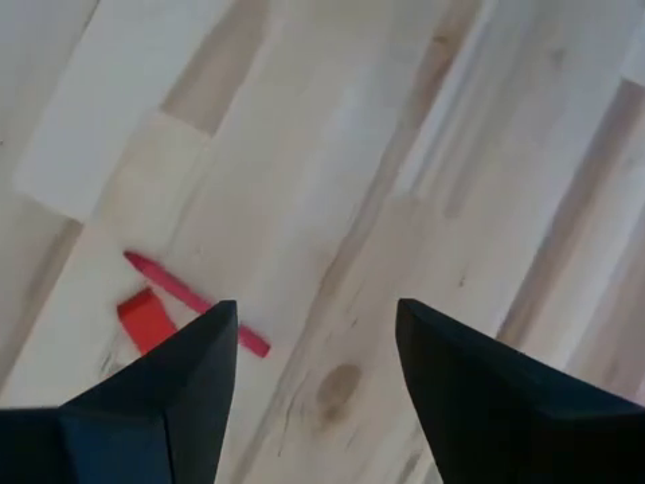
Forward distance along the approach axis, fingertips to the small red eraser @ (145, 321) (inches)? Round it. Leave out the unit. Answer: 4
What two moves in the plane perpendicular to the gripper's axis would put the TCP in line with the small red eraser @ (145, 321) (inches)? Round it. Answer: left by 3, down by 2
